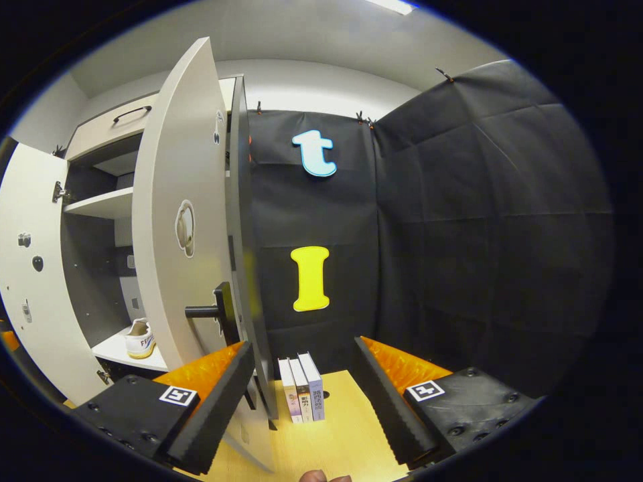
<question>The surface at <437, 370> is how far from the camera? I need it in centimetres. A rough figure will do. Answer in JSON.</question>
<answer>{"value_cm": 8}</answer>
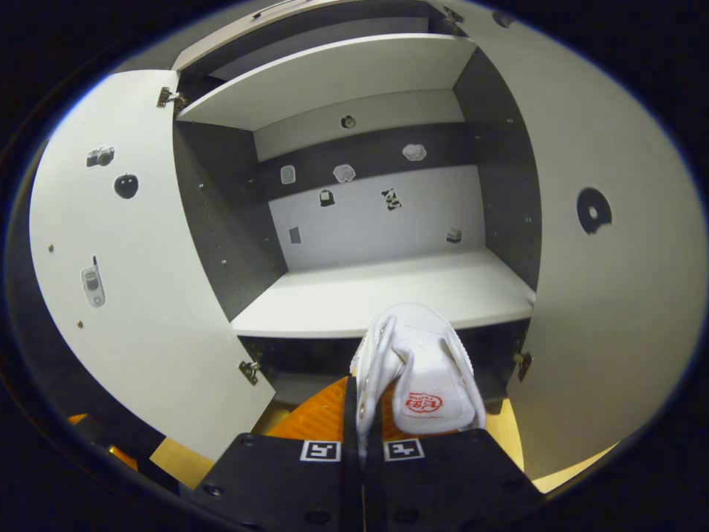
<question>The surface at <261, 386> is how far from the camera? I need it in centimetres. A rough figure will do. Answer in JSON.</question>
<answer>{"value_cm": 37}</answer>
